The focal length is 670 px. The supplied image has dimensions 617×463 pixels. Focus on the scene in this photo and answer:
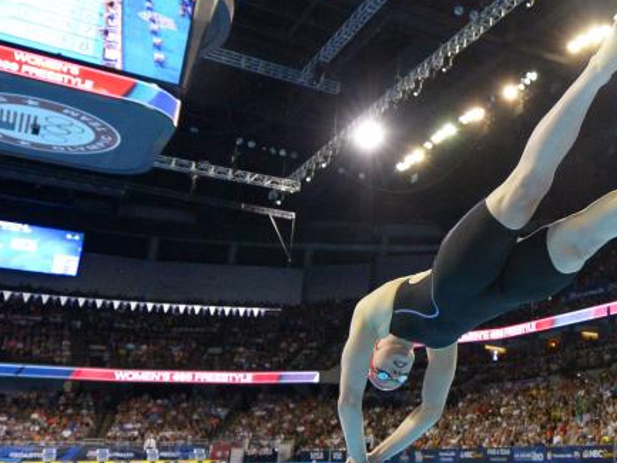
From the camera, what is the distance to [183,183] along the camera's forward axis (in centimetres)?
3067

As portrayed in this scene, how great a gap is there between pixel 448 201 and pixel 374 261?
8.18 metres

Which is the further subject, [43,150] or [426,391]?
[43,150]

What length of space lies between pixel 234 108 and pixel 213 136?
324cm

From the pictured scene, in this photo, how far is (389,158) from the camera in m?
26.5

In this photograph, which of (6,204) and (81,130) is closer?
(81,130)

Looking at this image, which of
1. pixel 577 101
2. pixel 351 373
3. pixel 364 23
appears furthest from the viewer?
pixel 364 23

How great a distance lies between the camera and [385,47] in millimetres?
18746

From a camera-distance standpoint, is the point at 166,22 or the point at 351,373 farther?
the point at 166,22

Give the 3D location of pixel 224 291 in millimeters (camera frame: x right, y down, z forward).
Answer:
(-5015, 3529, 39729)

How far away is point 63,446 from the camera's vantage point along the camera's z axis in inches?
1061

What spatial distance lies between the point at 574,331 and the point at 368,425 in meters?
10.1

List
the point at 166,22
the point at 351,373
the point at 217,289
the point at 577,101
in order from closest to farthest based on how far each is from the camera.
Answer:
the point at 577,101, the point at 351,373, the point at 166,22, the point at 217,289

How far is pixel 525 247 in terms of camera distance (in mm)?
3688

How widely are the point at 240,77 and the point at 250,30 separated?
297cm

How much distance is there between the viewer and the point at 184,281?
39.2 metres

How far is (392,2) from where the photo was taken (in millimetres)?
15704

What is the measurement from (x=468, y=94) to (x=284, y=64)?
5.55 meters

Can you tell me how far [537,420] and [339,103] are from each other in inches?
510

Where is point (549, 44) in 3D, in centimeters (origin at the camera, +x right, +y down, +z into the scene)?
(620, -484, 1764)

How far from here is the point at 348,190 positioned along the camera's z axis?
3198cm

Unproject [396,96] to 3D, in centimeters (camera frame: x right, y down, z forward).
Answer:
(242, -376, 1867)

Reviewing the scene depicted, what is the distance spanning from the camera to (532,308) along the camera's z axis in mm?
29475
